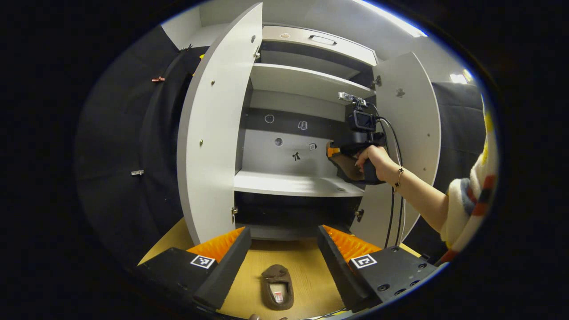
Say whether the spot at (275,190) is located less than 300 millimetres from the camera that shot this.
Yes.
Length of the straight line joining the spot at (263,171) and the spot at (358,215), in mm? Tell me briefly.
It comes to 193 millimetres.
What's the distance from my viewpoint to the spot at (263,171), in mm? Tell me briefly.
Depth: 276 millimetres.
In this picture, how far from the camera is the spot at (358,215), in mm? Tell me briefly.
It's 182 millimetres away.
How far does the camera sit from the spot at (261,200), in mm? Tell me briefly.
Maybe 279 millimetres.
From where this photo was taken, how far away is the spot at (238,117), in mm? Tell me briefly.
Estimated at 148 millimetres.
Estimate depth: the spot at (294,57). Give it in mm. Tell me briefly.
Close to 211 millimetres.
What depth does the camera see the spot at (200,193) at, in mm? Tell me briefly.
I'd say 77 millimetres.
